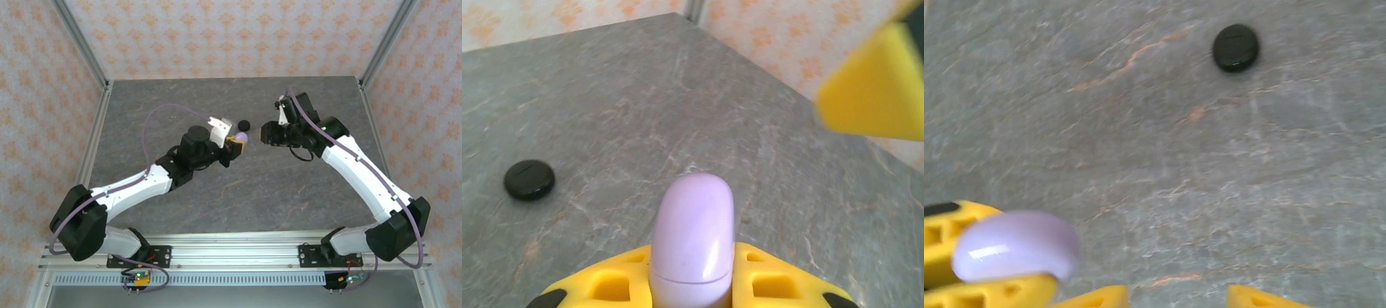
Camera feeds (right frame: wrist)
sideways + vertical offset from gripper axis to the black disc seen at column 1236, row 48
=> 2.3 in right; 1.8 in up
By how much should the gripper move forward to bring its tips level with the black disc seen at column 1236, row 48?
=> 10.9 in
